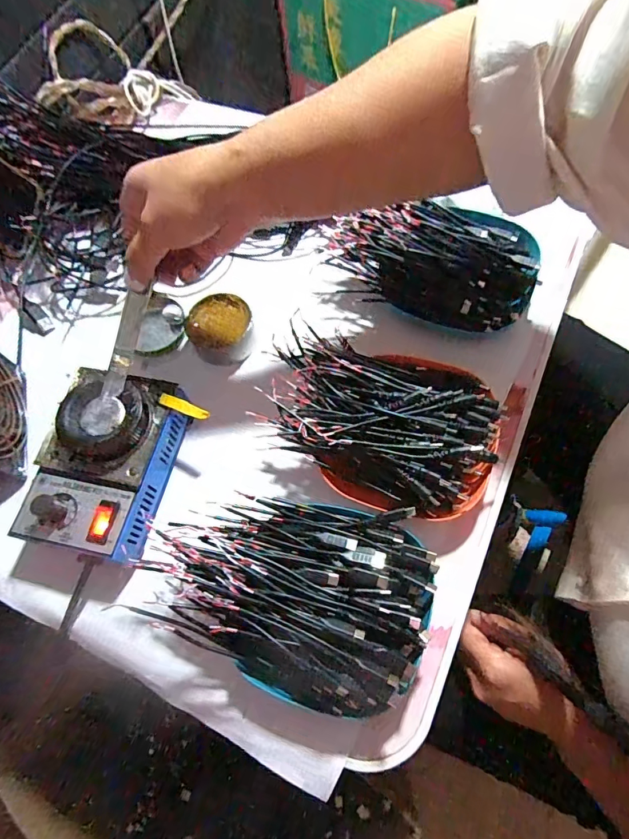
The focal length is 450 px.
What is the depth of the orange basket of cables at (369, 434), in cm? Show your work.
Opposite edges: (271, 398), (497, 462)
Actual span ~ 19.5 cm
Apparent span = sqrt((497 - 271)**2 + (462 - 398)**2) = 235 px
Distance from the camera = focal length * actual span / apparent span = 450 * 19.5 / 235 = 37.3 cm
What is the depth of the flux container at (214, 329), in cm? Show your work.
Opposite edges: (218, 293), (218, 365)
Actual span ~ 7.0 cm
Apparent span = 365 - 293 = 72 px
Distance from the camera = focal length * actual span / apparent span = 450 * 7.0 / 72 = 43.8 cm
